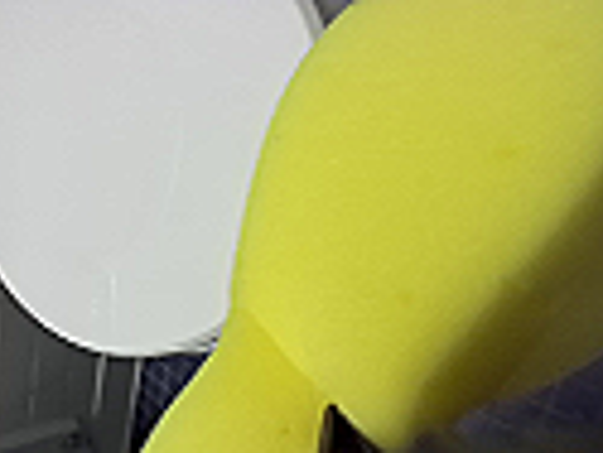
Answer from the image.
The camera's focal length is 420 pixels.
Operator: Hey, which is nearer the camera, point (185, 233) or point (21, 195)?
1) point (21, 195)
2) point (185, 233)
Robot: 2
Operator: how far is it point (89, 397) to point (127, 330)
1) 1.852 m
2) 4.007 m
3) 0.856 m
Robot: 3
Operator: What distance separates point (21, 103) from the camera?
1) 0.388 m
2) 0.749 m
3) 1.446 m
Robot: 1
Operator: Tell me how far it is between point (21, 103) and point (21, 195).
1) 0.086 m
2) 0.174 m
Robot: 1
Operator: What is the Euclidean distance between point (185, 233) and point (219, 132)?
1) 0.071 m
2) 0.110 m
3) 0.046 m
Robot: 1
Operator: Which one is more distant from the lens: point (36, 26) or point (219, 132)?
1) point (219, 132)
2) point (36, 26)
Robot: 2
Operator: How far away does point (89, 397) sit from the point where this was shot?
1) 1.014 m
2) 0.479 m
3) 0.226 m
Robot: 1
